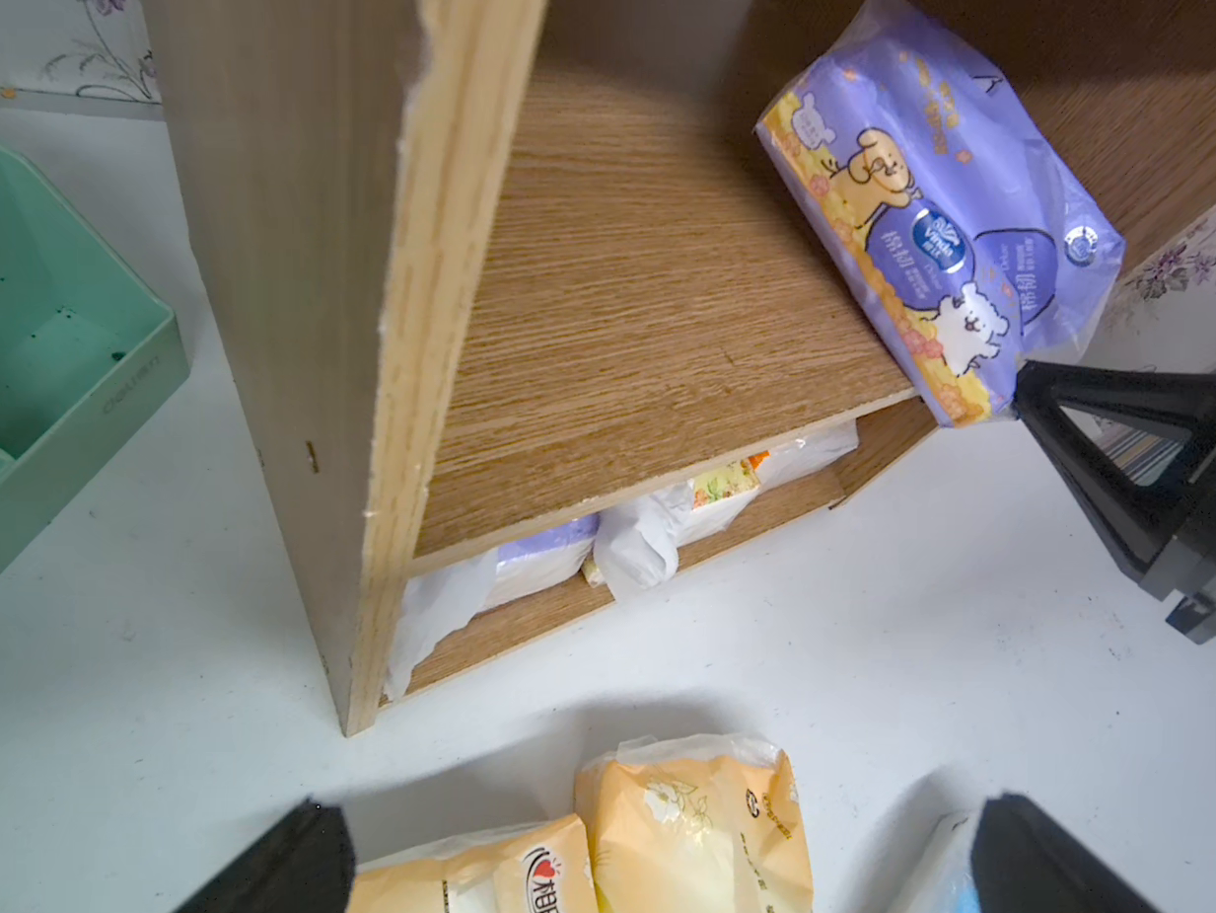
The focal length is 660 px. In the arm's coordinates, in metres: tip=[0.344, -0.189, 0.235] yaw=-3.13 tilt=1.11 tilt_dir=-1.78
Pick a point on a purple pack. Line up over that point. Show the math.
Purple pack: at (977, 250)
Where the gripper would land: (464, 889)
Offset right in the image: about 0.125 m
Offset up in the image: about 0.181 m
Image right, in the arm's axes = (cos(yaw), sin(yaw)) = (cos(-3.13), sin(-3.13)) = (-1.000, -0.012)
Image up, in the arm's axes = (-sin(yaw), cos(yaw)) = (0.012, -1.000)
Move = offset right * image right + offset up * image up = 0.125 * (-1.000, -0.012) + 0.181 * (0.012, -1.000) = (-0.123, -0.182) m
Goal = tip + move = (0.344, -0.189) + (-0.123, -0.182) = (0.221, -0.371) m
Length of the move = sqrt((-0.123)^2 + (-0.182)^2) = 0.220 m
Lined up already (within 0.02 m)? 0.220 >= 0.02, so no
